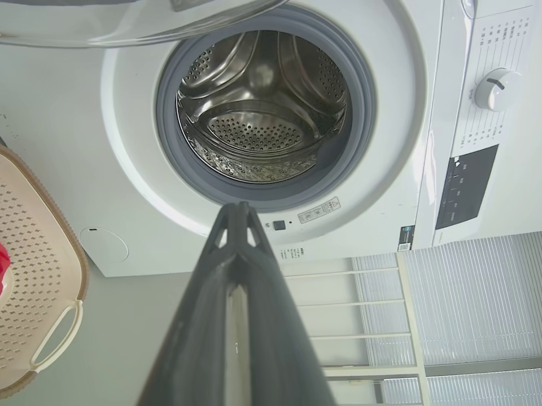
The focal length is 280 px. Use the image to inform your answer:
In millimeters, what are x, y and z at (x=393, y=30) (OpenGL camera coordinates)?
(159, 224, -365)

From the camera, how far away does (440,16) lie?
350 mm

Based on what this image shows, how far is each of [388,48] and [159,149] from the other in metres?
0.380

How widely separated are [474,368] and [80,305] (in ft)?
7.583

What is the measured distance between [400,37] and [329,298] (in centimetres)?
183.1

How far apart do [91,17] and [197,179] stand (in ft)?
0.937

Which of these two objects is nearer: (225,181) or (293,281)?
(225,181)

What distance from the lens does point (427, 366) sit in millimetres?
1976

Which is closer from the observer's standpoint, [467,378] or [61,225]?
[61,225]

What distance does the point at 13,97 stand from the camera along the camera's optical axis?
0.389 metres

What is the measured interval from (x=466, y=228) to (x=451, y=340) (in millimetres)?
1777

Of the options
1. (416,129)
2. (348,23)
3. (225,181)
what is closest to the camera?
(348,23)

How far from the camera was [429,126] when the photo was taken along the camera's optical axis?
437 millimetres

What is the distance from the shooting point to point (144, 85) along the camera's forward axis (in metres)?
0.406

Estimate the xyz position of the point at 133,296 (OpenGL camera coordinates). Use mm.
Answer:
(-414, -284, -802)

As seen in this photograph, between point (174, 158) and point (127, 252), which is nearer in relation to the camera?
point (174, 158)

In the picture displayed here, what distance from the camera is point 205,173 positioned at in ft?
1.716

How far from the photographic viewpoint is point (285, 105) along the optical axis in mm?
801

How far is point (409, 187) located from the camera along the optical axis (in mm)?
500

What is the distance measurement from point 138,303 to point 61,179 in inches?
19.36

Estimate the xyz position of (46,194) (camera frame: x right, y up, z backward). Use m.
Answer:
(-0.350, 0.012, -0.393)

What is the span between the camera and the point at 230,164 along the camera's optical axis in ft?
1.796

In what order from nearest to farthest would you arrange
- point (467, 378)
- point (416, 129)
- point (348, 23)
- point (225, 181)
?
1. point (348, 23)
2. point (416, 129)
3. point (225, 181)
4. point (467, 378)
